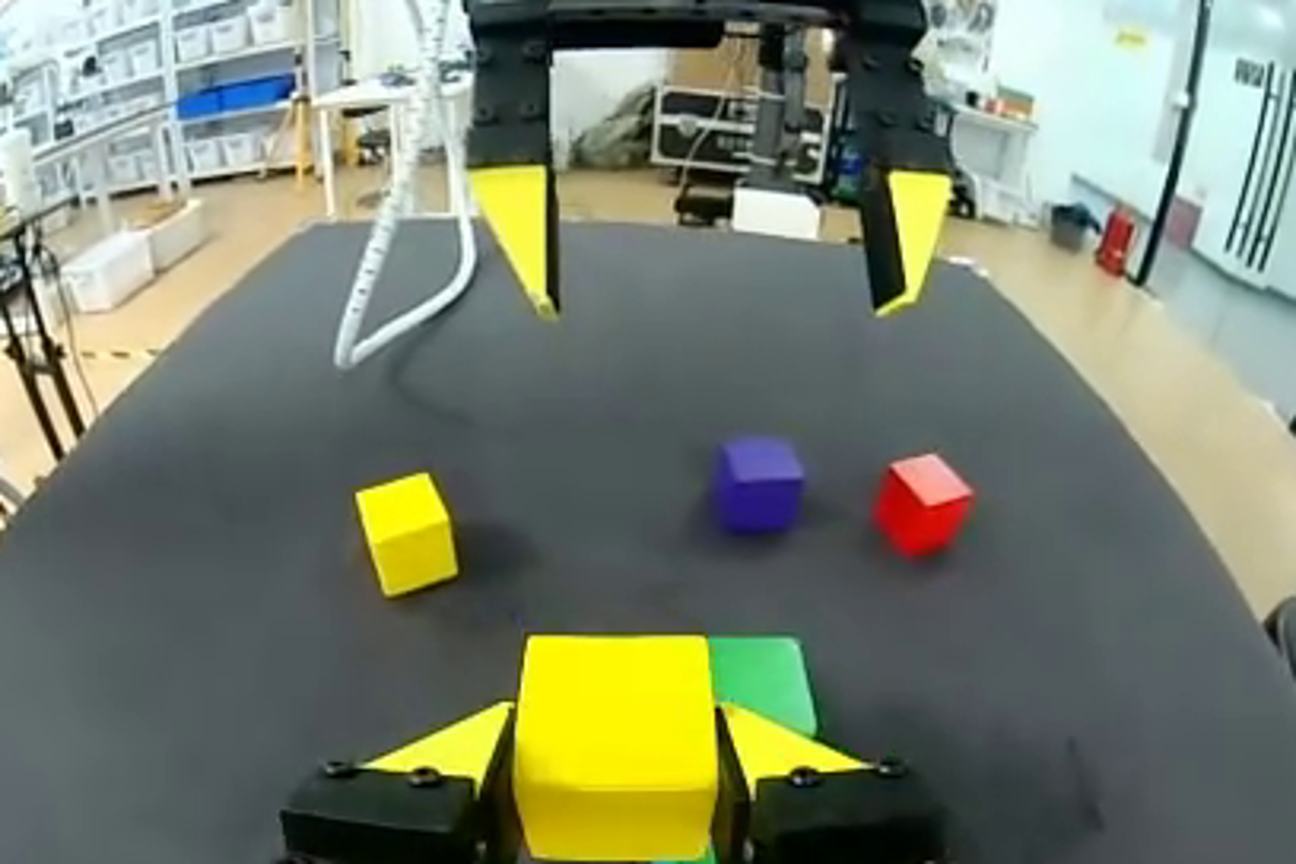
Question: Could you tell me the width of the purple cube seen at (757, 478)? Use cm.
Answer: roughly 3.6 centimetres

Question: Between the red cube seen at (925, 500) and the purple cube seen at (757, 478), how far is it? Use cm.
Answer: roughly 7.4 centimetres

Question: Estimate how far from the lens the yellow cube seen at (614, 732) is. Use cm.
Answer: roughly 9.0 centimetres

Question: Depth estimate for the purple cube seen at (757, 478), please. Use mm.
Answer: roughly 269 millimetres

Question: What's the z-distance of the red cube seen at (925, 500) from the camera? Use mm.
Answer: roughly 265 millimetres

